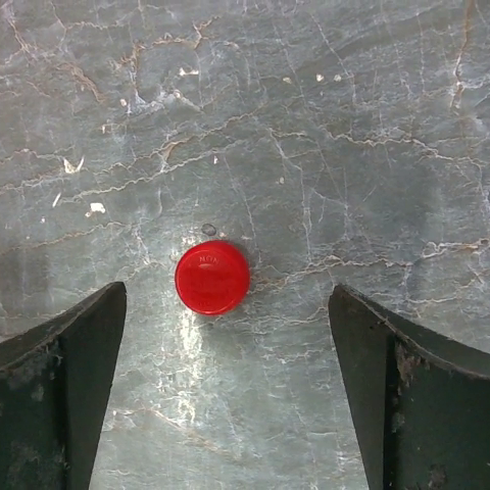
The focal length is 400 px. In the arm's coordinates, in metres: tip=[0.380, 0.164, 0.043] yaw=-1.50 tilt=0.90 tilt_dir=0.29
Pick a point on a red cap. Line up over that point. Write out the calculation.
Red cap: pixel (211, 273)
Going straight down, the gripper lands at: (237, 287)
Offset right in the image ≈ -0.011 m
Offset up in the image ≈ 0.006 m
Image right, in the arm's axes = (cos(yaw), sin(yaw)) = (cos(-1.50), sin(-1.50)) = (0.071, -0.997)
Image up, in the arm's axes = (-sin(yaw), cos(yaw)) = (0.997, 0.071)
Move = offset right × image right + offset up × image up = -0.011 × (0.071, -0.997) + 0.006 × (0.997, 0.071) = (0.005, 0.011) m
New position = tip + move = (0.380, 0.164) + (0.005, 0.011) = (0.385, 0.175) m
Distance to move = √(0.005² + 0.011²) = 0.012 m
Lined up before the move (within 0.02 m)? 0.012 < 0.02, so yes
